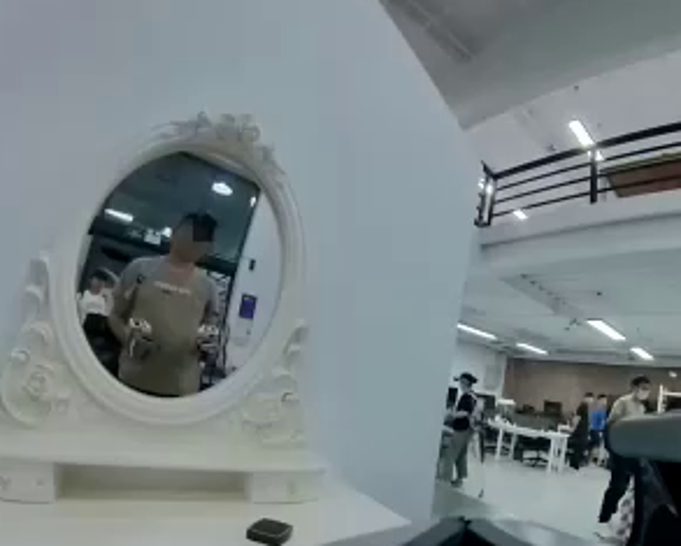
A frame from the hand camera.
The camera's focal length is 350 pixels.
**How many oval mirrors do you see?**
There is one oval mirror.

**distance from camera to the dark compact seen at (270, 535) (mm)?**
523

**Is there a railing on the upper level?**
Yes, a black railing runs along the upper level on the right.

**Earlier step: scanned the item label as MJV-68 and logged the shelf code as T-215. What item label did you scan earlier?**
MJV-68

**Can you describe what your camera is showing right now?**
A white ornate vanity with a small dark object on its surface stands by a pale wall, with a large bright room and several people in the background on the right.

